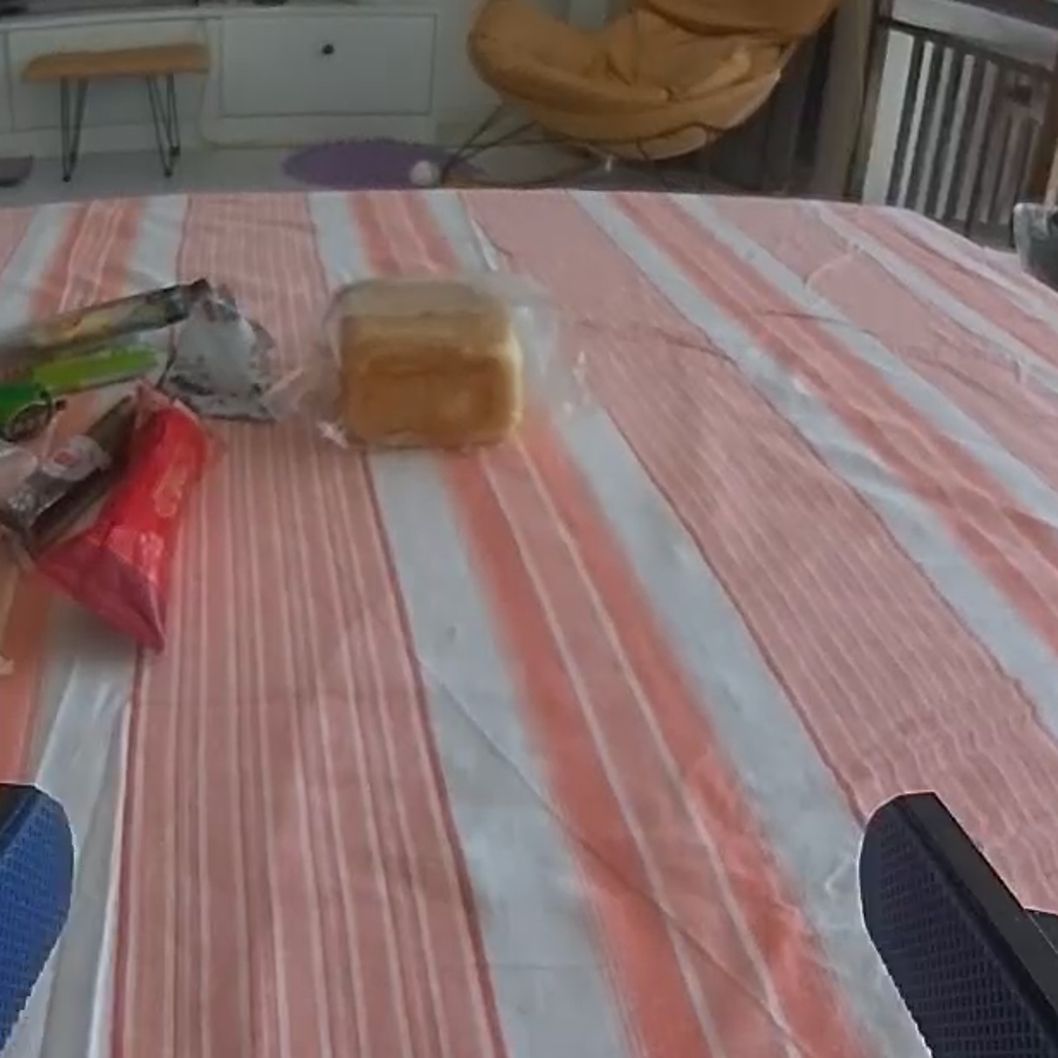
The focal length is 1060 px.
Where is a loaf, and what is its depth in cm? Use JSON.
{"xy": [426, 356], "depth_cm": 39.9}
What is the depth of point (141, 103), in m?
2.637
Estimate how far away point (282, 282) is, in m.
0.567
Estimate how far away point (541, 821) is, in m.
0.261
